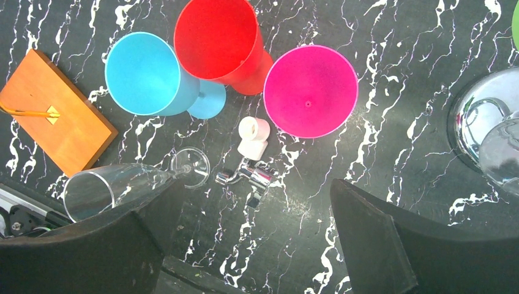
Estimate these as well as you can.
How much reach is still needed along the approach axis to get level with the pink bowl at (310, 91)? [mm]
183 mm

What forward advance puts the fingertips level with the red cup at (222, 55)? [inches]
8.4 in

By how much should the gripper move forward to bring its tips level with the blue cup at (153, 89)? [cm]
18.7 cm

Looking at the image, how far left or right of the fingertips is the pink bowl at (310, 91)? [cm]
6.7 cm right

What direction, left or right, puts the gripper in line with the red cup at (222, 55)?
Left

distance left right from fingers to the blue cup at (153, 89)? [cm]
12.6 cm left

